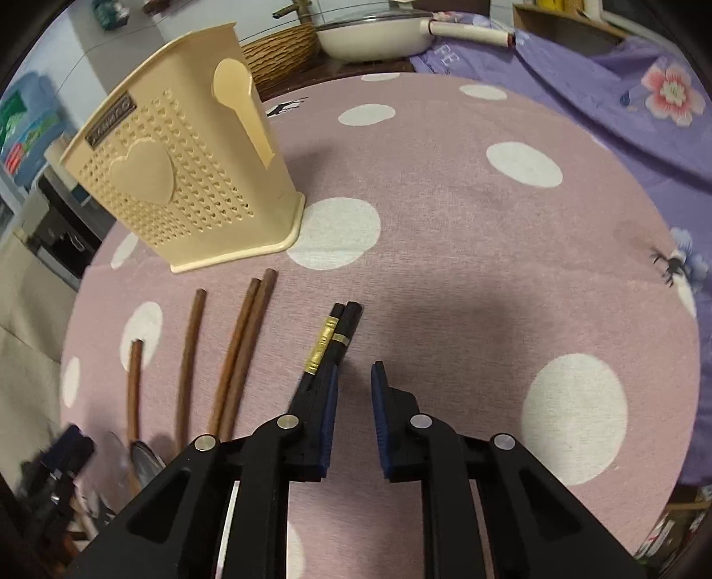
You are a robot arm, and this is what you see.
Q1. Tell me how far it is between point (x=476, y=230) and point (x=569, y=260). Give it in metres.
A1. 0.066

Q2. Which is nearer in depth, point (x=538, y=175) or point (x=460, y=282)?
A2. point (x=460, y=282)

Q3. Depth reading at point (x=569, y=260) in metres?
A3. 0.132

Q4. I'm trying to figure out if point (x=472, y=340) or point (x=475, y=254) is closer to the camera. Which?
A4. point (x=472, y=340)

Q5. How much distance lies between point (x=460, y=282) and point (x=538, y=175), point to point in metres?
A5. 0.134

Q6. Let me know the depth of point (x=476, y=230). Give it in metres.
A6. 0.158

